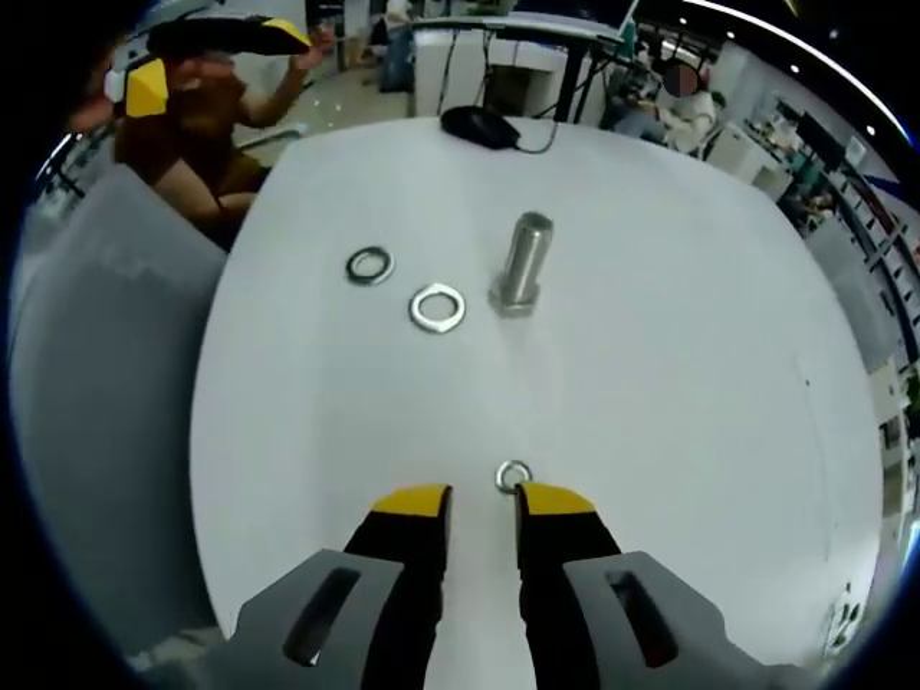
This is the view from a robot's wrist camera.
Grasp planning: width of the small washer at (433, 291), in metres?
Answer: roughly 0.034 metres
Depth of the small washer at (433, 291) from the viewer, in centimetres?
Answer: 19.6 centimetres.
